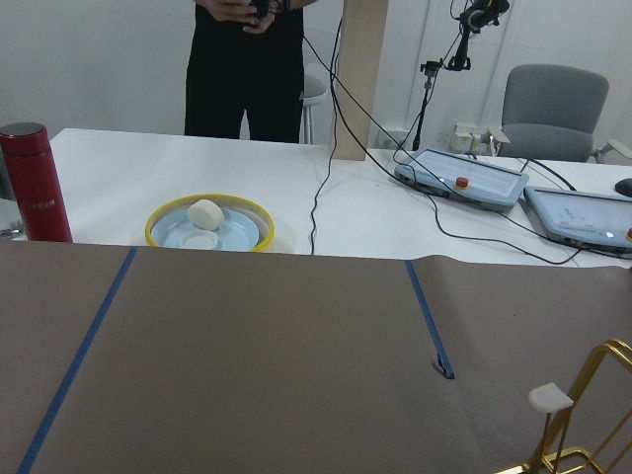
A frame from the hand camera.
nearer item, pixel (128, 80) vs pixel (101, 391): Pixel (101, 391)
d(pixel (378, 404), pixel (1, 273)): 499 millimetres
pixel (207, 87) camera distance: 1506 millimetres
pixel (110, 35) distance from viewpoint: 2221 millimetres
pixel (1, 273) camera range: 587 millimetres
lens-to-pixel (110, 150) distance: 1166 millimetres
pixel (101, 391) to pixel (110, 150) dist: 861 millimetres
